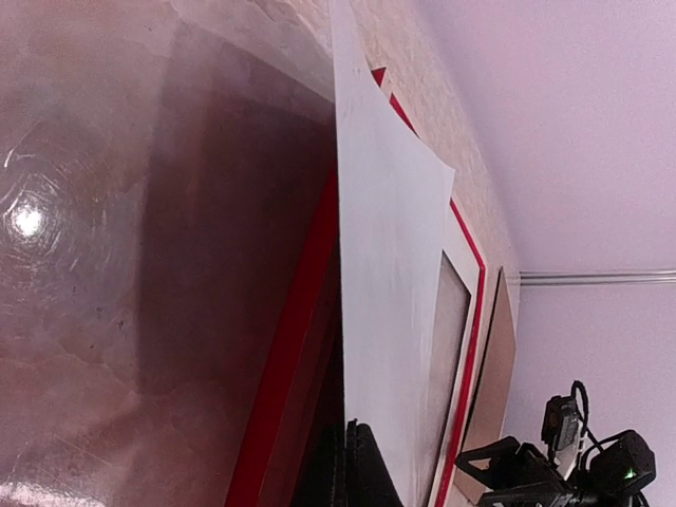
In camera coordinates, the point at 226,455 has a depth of 15.5 centimetres.
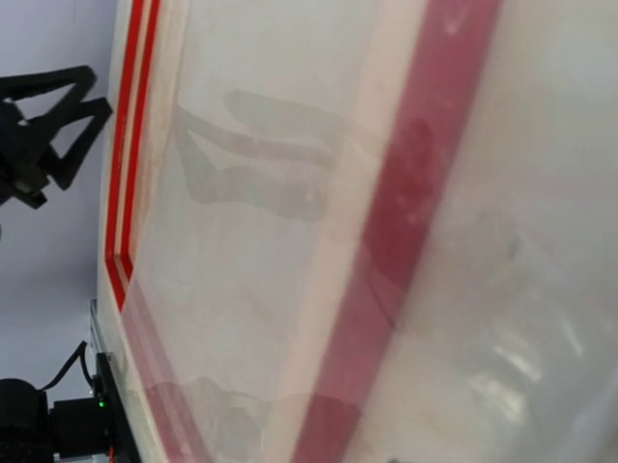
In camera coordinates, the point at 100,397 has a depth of 49.1 centimetres.
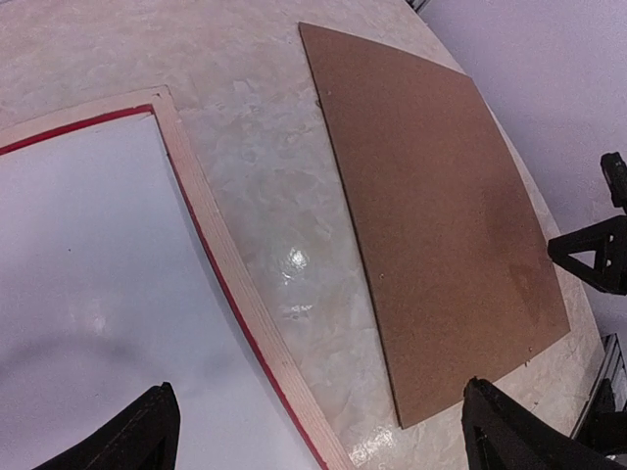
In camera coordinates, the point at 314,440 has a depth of 18.0 centimetres.
